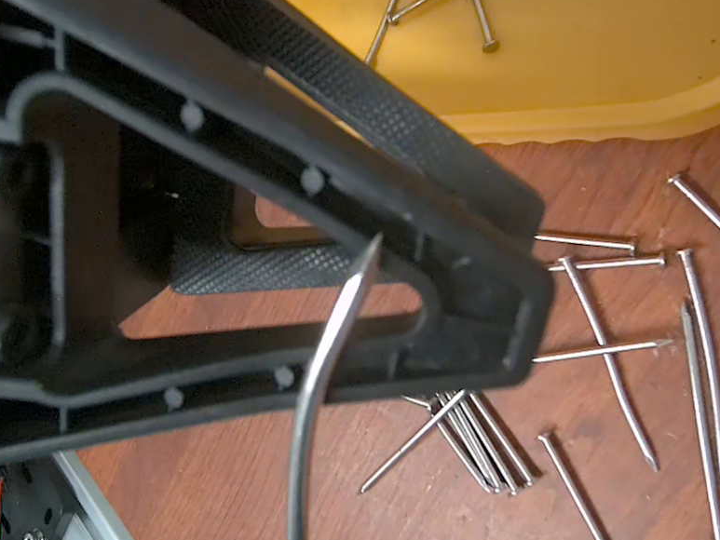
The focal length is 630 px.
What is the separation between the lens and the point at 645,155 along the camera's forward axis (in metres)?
0.229

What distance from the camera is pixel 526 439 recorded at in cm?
24.2

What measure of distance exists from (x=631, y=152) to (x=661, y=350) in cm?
6.5

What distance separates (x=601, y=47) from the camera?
0.235 m

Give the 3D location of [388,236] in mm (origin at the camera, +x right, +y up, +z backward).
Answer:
(3, 4, -82)

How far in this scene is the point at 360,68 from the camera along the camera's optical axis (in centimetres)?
11.6

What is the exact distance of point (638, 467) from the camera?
22.3 cm

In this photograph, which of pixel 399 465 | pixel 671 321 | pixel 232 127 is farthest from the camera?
pixel 399 465

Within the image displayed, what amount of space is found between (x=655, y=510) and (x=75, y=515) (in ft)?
1.059

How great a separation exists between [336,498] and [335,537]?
16mm

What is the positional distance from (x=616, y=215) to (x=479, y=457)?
3.87 inches

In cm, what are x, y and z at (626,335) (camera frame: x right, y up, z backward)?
(9.1, -2.1, -22.8)

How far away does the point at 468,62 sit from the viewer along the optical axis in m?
0.260

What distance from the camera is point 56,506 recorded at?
372mm

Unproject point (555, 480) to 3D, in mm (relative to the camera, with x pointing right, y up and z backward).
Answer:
(69, -71, -236)

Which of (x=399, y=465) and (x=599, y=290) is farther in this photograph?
(x=399, y=465)

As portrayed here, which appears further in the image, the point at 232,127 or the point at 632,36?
the point at 632,36

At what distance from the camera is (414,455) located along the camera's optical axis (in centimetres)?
26.4

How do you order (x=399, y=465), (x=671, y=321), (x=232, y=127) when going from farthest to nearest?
(x=399, y=465), (x=671, y=321), (x=232, y=127)

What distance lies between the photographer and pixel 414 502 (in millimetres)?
263

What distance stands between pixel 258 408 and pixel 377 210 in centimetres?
3.3
